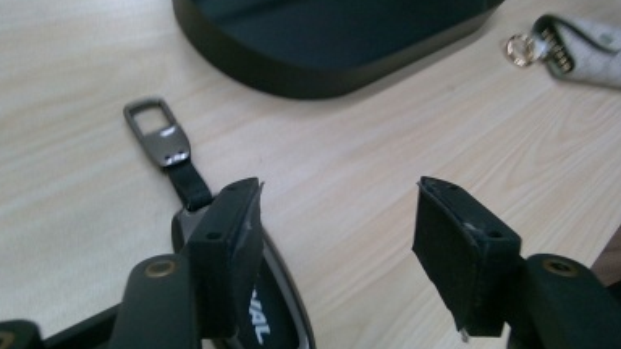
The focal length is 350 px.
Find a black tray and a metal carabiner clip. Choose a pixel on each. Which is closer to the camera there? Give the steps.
Black tray: at (306, 42), depth ≈ 23.5 cm
Metal carabiner clip: at (164, 142), depth ≈ 16.9 cm
Depths: 16.9 < 23.5
Closer to the camera: metal carabiner clip
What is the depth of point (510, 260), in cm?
7.1
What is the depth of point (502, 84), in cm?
28.0
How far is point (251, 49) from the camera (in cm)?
18.1
